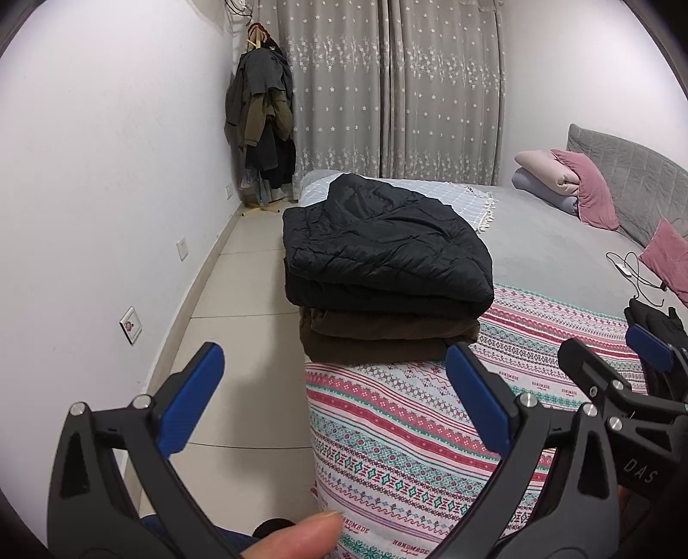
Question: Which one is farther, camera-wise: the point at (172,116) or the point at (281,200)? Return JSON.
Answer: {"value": "point at (281,200)"}

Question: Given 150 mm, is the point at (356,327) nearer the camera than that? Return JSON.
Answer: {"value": false}

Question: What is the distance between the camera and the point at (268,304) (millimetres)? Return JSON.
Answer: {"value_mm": 1151}

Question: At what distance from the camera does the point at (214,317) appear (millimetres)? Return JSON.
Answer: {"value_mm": 1063}

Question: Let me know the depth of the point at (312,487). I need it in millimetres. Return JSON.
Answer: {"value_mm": 498}

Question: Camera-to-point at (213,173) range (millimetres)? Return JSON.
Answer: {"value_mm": 1441}

